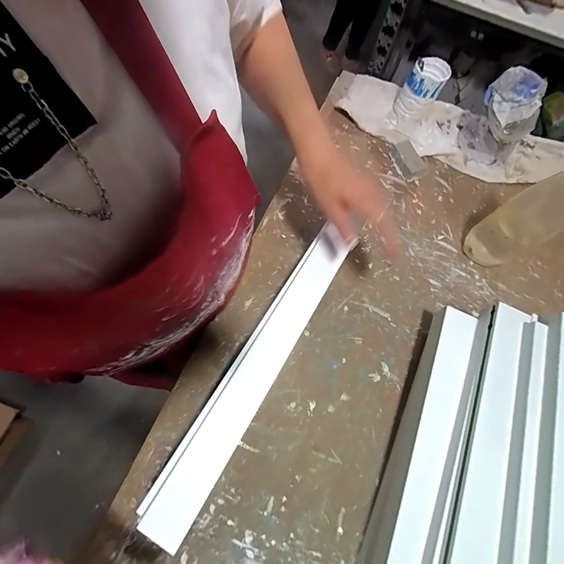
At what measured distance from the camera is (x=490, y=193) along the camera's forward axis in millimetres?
526

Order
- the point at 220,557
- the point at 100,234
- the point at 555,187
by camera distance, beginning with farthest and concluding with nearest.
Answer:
the point at 555,187, the point at 220,557, the point at 100,234

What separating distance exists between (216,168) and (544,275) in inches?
21.57

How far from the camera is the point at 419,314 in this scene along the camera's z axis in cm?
42.2

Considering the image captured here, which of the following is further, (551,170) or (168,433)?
(551,170)

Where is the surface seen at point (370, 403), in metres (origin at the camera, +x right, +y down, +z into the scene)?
(0.117, 0.160, 0.370)

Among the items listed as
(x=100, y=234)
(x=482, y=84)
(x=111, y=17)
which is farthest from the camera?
(x=482, y=84)

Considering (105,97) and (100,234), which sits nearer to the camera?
(105,97)

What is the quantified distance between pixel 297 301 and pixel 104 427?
1.300m

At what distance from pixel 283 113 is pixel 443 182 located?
1.204 ft

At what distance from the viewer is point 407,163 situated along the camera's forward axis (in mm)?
500

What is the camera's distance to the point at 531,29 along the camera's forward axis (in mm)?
878

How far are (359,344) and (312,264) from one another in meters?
0.140

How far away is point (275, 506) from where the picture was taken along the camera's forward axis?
323 millimetres

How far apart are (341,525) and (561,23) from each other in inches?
59.98

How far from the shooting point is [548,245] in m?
0.486

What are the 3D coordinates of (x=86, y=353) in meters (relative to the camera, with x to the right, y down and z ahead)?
(-0.155, 0.056, 0.223)

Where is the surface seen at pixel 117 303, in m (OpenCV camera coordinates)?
(-0.109, 0.014, 0.186)

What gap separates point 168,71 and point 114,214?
0.088 meters

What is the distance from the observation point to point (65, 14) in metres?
0.125

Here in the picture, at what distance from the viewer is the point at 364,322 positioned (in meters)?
0.409

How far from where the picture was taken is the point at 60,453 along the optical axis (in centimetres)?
107.3

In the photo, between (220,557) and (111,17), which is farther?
(220,557)
